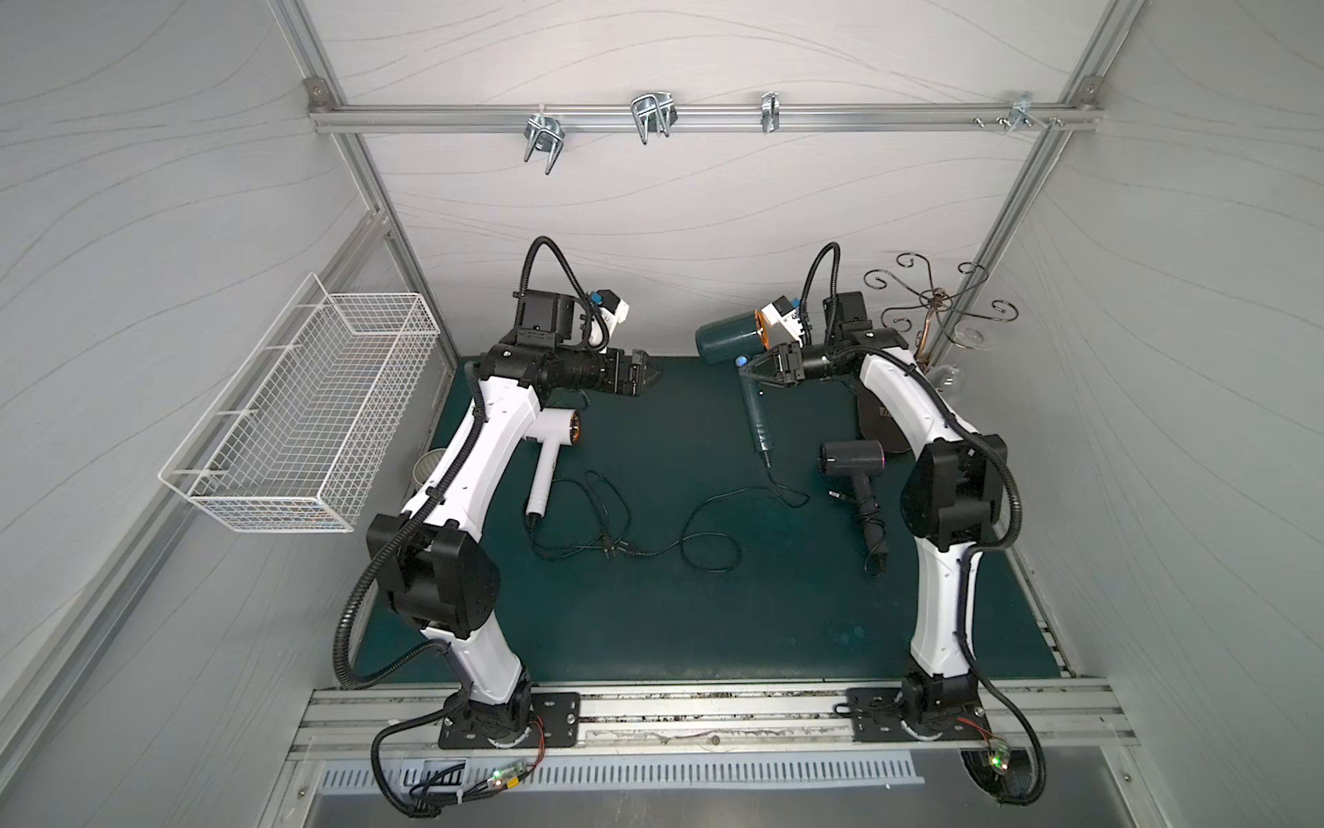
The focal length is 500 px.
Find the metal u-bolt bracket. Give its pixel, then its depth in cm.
(654, 112), 78.9 cm
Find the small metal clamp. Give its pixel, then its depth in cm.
(769, 115), 80.3 cm
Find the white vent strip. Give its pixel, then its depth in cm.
(409, 775), 71.2 cm
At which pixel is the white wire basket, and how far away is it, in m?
(305, 435), 0.701 m
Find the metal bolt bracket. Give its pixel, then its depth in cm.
(1022, 112), 78.2 cm
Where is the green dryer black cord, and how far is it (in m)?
(623, 555), 0.914 m
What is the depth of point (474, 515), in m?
0.484
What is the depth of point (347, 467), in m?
0.604
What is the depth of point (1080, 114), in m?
0.798
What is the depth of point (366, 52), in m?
0.783
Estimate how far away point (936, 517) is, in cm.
58.7
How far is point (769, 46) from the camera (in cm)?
77.5
